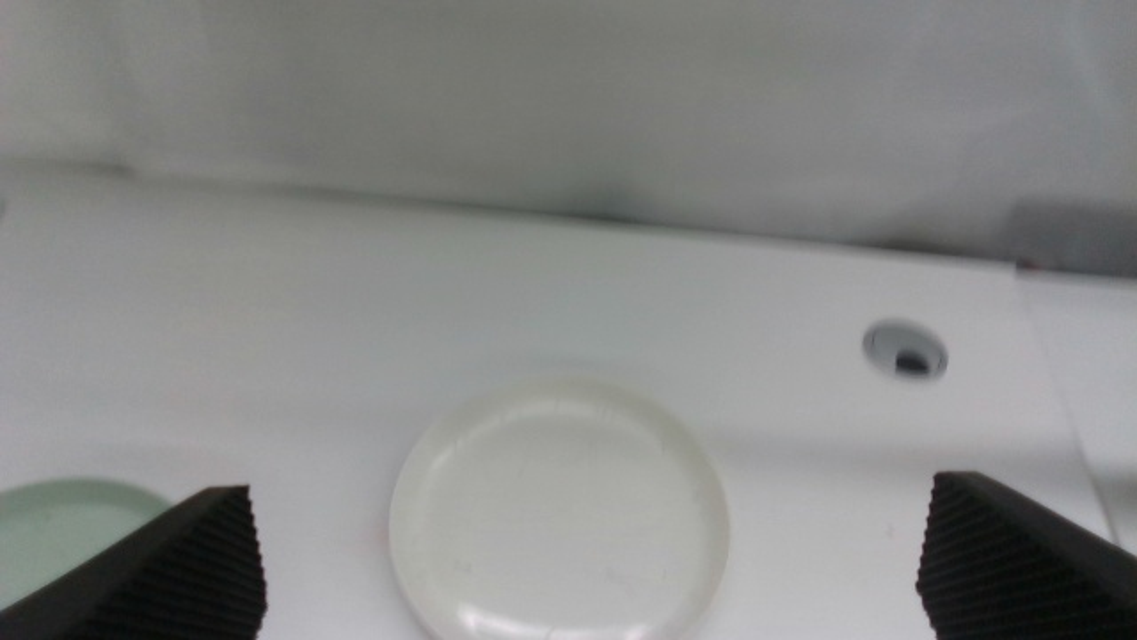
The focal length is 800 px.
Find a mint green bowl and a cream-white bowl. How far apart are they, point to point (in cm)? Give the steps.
Mint green bowl: pixel (73, 516), depth ≈ 43.5 cm
Cream-white bowl: pixel (560, 507), depth ≈ 45.2 cm
Difference across the image ≈ 26.3 cm
Depth difference = 45.2 - 43.5 = 1.7 cm
Total distance = √(difference across the image² + depth difference²) = √(26.3² + 1.7²) = 26.4 cm
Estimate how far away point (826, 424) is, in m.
0.509
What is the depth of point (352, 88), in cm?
56.6
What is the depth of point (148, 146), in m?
0.609
